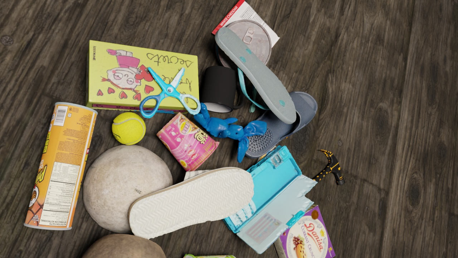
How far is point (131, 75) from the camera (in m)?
0.64
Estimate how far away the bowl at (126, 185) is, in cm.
64.2
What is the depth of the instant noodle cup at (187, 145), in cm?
70.3
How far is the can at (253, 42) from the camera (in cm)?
79.2
